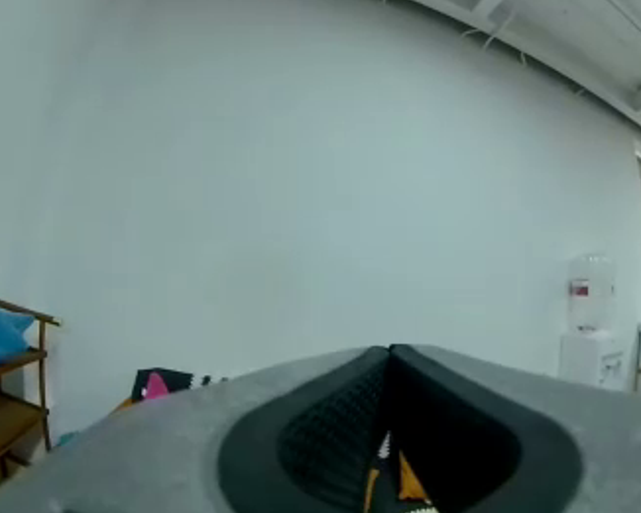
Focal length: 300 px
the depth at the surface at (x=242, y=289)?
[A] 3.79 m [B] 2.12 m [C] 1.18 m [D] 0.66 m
C
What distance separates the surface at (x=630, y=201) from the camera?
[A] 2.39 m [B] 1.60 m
B
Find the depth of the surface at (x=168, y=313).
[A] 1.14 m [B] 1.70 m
A
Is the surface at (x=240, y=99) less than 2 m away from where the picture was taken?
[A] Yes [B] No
A
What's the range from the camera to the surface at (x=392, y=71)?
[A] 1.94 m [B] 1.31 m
B
